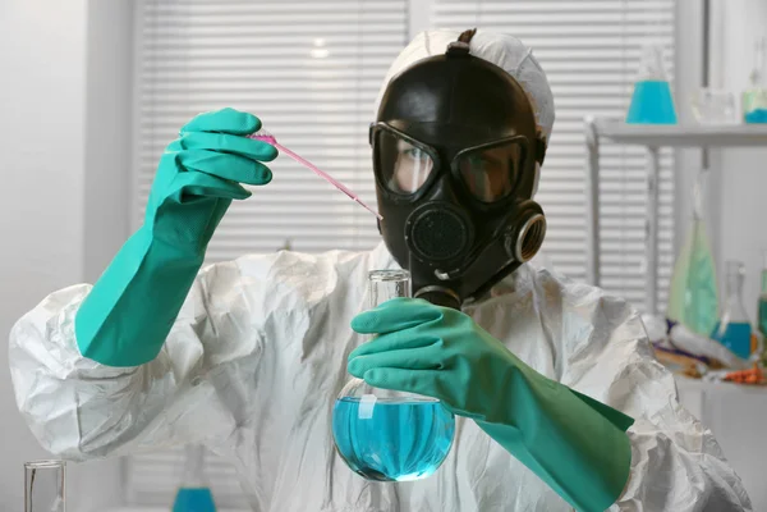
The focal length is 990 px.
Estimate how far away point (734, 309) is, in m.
2.44
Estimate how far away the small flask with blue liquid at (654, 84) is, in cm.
242.0
